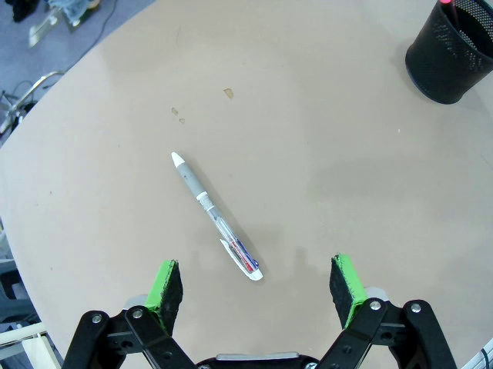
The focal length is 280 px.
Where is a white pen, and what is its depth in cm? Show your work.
Pixel: (216, 219)
Edges: (172, 157), (258, 280)
Apparent size = √((258 - 172)² + (280 - 157)²) = 150 px
True size ≈ 13.7 cm
Depth = focal length × true size / apparent size = 280 × 13.7 / 150 = 25.6 cm
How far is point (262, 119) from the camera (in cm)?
25.5
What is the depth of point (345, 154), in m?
0.241
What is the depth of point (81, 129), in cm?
28.5
